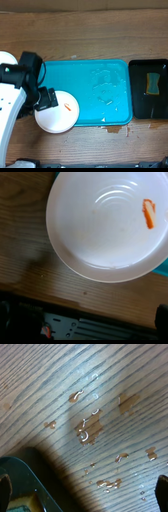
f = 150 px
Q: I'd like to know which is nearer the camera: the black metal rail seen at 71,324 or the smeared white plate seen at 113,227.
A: smeared white plate
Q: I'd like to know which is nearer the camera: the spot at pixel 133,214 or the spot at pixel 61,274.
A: spot at pixel 133,214
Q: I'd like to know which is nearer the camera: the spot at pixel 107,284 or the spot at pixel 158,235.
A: spot at pixel 158,235
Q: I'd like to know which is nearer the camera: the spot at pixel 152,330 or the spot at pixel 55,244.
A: spot at pixel 55,244
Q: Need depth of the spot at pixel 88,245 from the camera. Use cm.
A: 22.7
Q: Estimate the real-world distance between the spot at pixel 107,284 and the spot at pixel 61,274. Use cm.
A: 8.6
